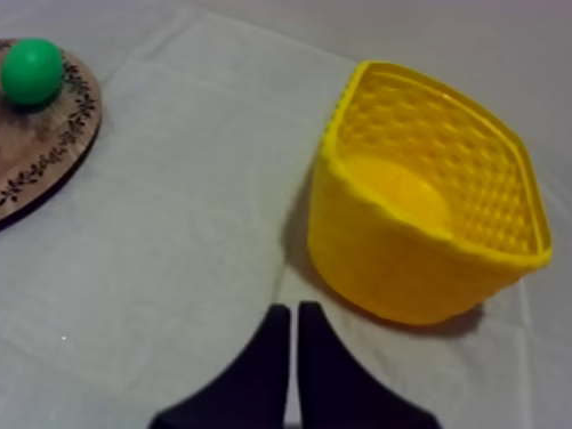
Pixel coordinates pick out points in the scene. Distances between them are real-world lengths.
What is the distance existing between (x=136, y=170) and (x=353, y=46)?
391mm

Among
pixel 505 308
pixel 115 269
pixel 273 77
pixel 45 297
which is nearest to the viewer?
pixel 45 297

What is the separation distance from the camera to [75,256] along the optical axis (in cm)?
29.2

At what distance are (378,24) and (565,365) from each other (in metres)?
0.498

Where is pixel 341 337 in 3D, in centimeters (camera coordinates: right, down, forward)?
(3.9, 8.7, 30.6)

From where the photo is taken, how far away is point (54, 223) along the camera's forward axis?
304 mm

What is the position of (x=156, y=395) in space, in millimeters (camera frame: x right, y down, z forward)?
(-79, 108, 243)

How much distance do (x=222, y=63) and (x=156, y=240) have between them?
287mm

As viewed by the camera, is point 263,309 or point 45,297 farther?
point 263,309

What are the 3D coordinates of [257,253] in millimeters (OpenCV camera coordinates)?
(-22, 30, 339)

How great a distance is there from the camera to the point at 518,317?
1.191ft

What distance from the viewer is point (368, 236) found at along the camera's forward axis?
268 mm

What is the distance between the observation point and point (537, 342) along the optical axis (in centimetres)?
34.7

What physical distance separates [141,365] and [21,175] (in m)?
0.187

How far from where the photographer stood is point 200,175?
38.1 centimetres

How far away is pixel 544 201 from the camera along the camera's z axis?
517mm

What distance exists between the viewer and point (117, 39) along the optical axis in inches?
19.95

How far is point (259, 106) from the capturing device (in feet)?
1.566

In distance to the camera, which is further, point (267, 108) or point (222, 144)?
point (267, 108)

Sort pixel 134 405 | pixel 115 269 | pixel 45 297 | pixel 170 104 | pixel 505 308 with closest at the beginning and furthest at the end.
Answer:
pixel 134 405 → pixel 45 297 → pixel 115 269 → pixel 505 308 → pixel 170 104

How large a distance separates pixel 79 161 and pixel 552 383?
45.7 centimetres

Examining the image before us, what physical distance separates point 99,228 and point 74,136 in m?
0.101

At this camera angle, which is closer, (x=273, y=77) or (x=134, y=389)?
(x=134, y=389)
